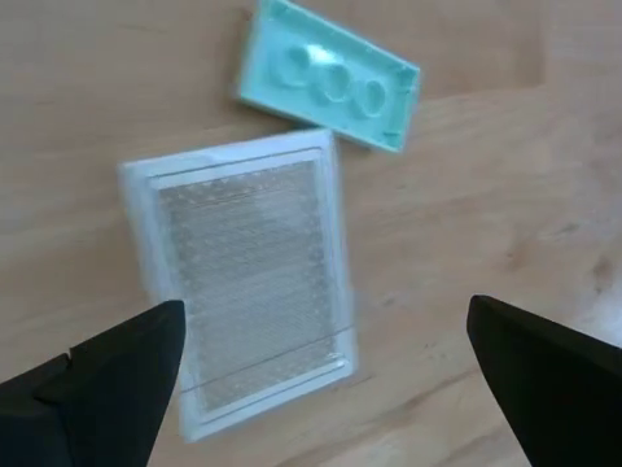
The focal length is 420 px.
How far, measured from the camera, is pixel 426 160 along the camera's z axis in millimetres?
183

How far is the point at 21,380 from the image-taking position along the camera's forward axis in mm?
62

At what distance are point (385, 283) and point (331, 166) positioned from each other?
0.07 metres

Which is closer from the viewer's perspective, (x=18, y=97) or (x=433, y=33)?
(x=18, y=97)

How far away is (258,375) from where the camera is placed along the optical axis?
14.0cm

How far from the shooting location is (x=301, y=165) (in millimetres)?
133

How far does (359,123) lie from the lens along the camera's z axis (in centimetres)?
15.2

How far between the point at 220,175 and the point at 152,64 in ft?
0.13

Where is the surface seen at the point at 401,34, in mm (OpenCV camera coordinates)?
(35, -77, 165)

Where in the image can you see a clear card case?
(244, 280)

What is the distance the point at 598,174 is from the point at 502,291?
93mm

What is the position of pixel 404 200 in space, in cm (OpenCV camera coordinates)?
(4.0, -1.4, 18.1)

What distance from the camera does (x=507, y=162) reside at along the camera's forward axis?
20.8 centimetres

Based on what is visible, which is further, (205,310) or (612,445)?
(205,310)

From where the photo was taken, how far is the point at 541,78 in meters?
0.21

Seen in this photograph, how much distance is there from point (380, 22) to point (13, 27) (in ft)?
0.39

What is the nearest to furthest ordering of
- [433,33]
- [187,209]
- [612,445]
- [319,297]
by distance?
1. [612,445]
2. [187,209]
3. [319,297]
4. [433,33]

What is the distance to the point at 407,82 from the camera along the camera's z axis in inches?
6.10
